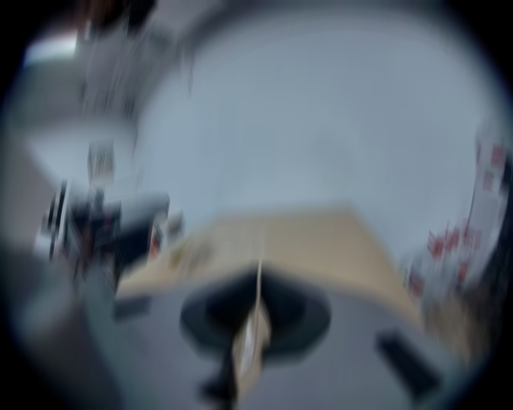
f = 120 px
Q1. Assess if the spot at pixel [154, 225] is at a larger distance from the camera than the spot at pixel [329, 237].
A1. yes

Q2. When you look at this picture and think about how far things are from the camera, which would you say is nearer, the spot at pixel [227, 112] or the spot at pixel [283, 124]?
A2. the spot at pixel [283, 124]

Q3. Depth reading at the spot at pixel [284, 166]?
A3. roughly 30.3 inches

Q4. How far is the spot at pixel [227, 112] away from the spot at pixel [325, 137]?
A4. roughly 29.8 inches

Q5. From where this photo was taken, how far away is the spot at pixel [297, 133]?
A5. roughly 26.5 inches

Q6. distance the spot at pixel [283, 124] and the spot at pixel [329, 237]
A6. roughly 28.0 inches

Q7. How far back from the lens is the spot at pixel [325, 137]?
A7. roughly 24.2 inches

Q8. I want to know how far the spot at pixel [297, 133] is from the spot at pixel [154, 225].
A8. roughly 73.9 inches

